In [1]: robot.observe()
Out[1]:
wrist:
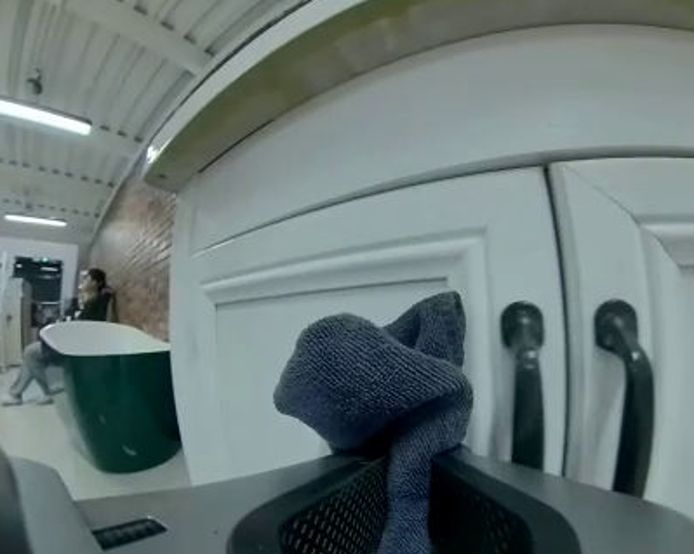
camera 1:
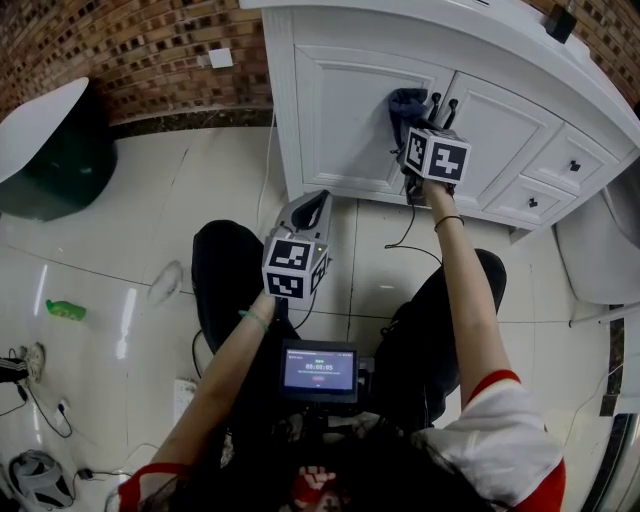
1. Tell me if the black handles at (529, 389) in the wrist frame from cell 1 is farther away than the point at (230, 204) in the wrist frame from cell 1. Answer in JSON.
{"result": false}
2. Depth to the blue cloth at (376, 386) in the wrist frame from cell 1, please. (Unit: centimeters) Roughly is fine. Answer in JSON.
{"result_cm": 8}
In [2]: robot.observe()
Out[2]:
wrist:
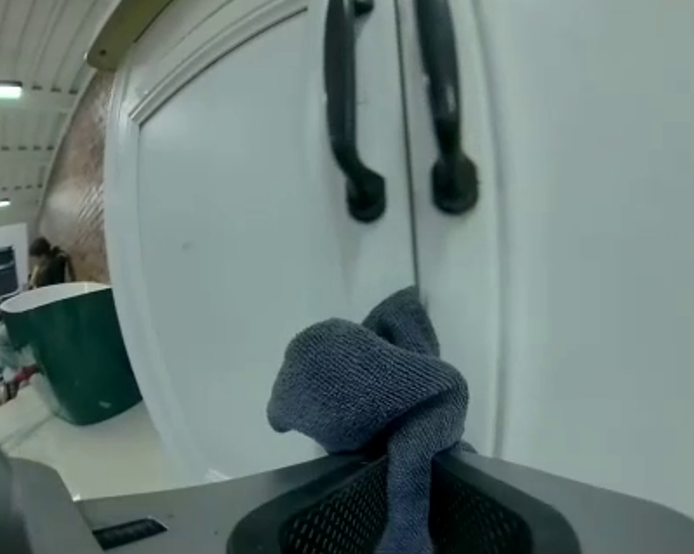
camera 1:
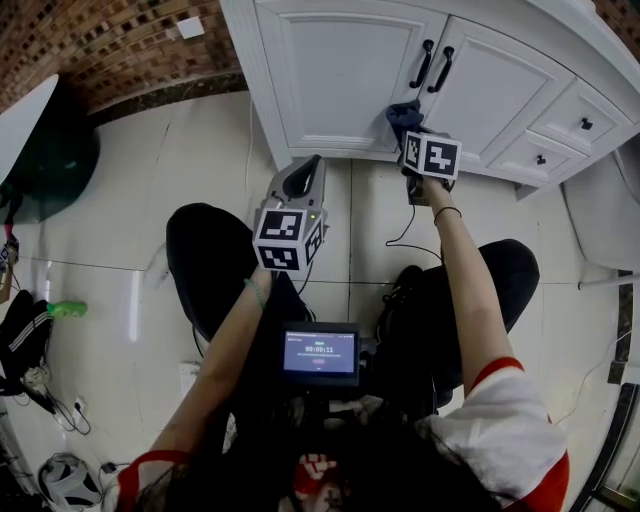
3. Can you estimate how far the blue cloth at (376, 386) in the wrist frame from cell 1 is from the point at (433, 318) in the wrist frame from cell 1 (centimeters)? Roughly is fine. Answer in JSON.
{"result_cm": 4}
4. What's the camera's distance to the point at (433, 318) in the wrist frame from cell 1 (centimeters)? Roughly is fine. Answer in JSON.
{"result_cm": 10}
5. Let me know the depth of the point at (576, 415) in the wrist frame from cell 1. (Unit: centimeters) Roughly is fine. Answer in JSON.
{"result_cm": 8}
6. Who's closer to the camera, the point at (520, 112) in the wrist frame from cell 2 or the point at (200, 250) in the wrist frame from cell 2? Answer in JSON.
{"result": "point at (520, 112) in the wrist frame from cell 2"}
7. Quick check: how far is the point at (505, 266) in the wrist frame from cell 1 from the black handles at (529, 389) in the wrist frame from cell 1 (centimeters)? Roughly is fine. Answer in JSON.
{"result_cm": 6}
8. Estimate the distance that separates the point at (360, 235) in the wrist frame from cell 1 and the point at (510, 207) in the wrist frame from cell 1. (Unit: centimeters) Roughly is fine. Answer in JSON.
{"result_cm": 8}
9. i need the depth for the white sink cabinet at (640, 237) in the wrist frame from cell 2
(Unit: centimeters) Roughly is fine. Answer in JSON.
{"result_cm": 6}
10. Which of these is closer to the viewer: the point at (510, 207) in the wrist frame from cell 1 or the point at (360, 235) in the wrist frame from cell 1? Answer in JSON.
{"result": "point at (510, 207) in the wrist frame from cell 1"}
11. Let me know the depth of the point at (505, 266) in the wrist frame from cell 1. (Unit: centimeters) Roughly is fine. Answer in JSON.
{"result_cm": 11}
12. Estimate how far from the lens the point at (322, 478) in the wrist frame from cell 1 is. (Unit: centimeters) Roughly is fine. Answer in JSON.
{"result_cm": 7}
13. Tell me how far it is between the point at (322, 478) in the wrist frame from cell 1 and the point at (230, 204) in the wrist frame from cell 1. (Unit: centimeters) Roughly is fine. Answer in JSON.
{"result_cm": 24}
